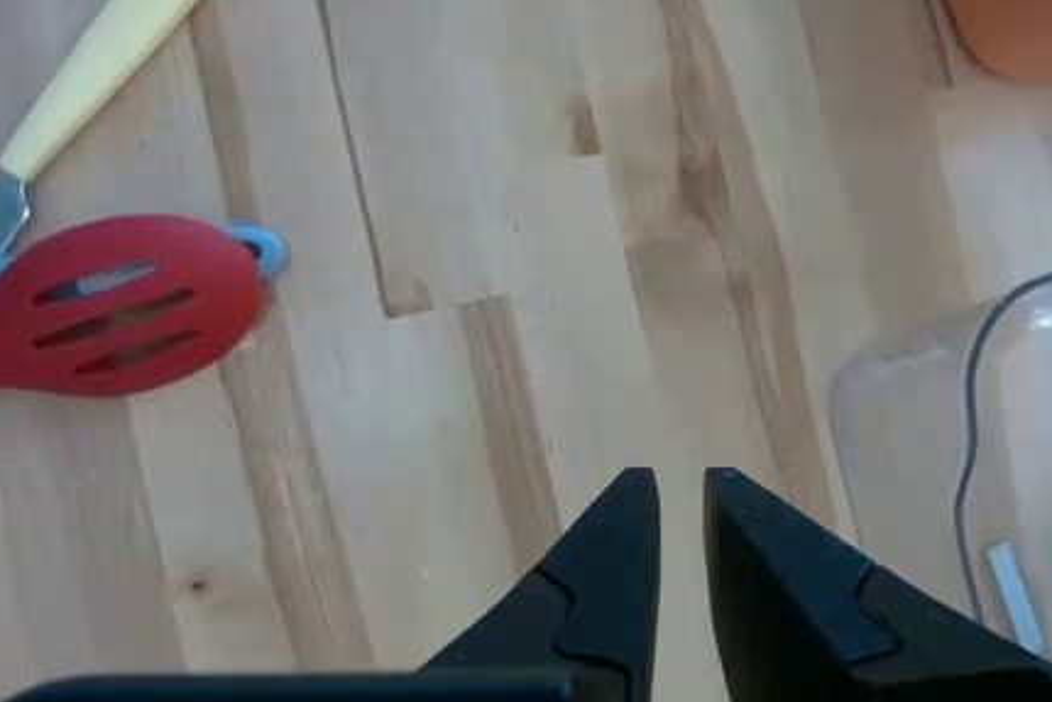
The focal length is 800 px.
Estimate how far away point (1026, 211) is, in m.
0.32
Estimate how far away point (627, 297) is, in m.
0.29
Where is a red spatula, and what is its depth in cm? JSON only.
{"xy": [50, 338], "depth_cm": 24.0}
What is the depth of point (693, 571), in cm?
28.9
